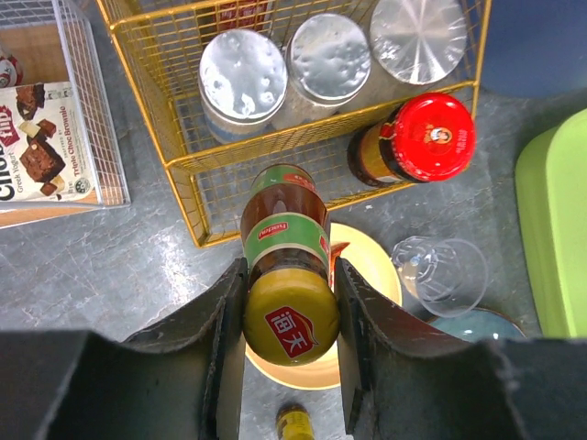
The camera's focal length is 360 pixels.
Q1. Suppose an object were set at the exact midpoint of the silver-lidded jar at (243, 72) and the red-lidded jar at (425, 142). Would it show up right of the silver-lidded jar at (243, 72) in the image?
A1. Yes.

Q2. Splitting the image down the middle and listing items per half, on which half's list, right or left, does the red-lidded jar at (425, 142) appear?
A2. Right.

